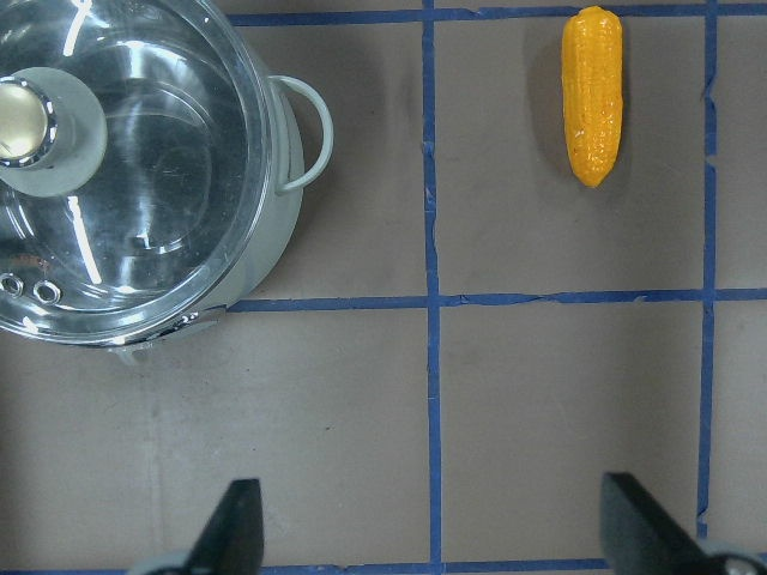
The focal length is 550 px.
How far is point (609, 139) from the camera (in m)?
0.431
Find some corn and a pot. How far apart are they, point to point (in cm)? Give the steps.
Corn: at (592, 97), depth ≈ 42.7 cm
Pot: at (277, 228), depth ≈ 37.9 cm
Offset across the image ≈ 25.6 cm
Depth offset = 42.7 - 37.9 = 4.8 cm
Straight-line distance = √(offset across the image² + depth offset²) = √(25.6² + 4.8²) = 26.0 cm
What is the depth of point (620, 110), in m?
0.431
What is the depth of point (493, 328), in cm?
47.5
